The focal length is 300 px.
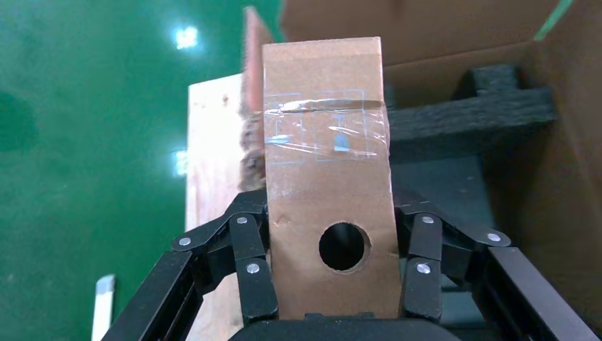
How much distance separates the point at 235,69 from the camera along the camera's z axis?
0.411 metres

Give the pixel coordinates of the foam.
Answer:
(468,114)

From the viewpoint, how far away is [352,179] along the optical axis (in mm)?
128

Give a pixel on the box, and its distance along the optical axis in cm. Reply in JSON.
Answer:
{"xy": [326, 177], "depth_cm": 12.8}
